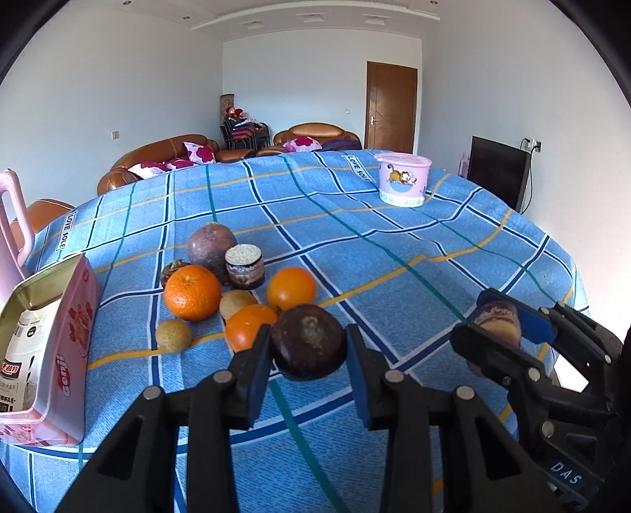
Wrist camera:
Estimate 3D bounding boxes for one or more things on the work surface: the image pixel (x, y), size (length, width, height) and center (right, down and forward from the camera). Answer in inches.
- small brown longan: [173, 336], [1.0, 0.8, 0.7], [-3.9, 2.2, 5.6] in

